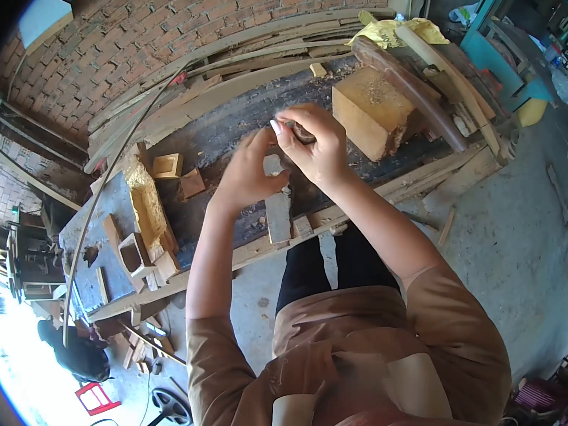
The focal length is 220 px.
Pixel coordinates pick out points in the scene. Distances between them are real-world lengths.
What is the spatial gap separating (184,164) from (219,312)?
0.428 m

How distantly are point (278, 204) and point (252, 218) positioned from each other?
0.074 meters

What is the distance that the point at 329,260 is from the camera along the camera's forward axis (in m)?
1.132

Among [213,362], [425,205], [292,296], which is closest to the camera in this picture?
[213,362]

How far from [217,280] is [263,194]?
139 mm

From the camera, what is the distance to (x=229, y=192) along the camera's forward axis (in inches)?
11.08

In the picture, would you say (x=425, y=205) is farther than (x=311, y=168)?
Yes

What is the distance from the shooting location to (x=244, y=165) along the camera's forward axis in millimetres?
281

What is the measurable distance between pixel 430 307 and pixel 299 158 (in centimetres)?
24.4

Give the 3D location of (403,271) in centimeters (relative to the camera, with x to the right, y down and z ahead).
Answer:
(18.3, 9.1, 30.0)

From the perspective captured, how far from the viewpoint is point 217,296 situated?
0.994 ft

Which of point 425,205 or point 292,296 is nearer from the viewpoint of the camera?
point 292,296

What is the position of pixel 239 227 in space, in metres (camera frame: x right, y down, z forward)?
(-0.104, 0.034, 0.514)

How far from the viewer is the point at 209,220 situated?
11.70 inches

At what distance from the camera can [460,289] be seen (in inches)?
8.26

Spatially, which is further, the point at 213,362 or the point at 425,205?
the point at 425,205

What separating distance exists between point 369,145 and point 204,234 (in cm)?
37.2

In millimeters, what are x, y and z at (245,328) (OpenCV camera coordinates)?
(-226, 640, 1122)

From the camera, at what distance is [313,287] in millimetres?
585

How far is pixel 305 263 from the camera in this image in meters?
0.688

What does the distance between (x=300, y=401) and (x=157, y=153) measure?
69.4cm

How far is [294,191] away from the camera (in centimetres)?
48.9

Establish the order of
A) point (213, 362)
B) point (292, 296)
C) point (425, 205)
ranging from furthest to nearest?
point (425, 205)
point (292, 296)
point (213, 362)
